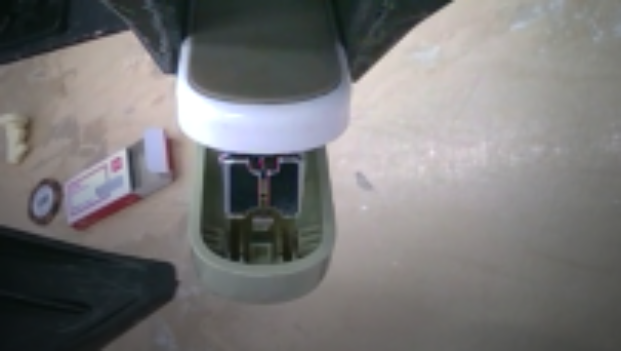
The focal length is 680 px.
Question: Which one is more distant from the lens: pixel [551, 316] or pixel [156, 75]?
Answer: Pixel [156, 75] lies farther out.

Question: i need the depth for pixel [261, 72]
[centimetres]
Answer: It's 11.2 cm away.

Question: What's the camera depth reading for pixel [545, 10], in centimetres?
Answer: Around 36.7 cm.

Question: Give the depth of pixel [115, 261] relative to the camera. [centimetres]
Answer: I'd estimate 25.1 cm.

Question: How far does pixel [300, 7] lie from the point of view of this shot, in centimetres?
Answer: Roughly 12.5 cm.

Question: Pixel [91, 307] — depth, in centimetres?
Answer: About 24.1 cm from the camera.

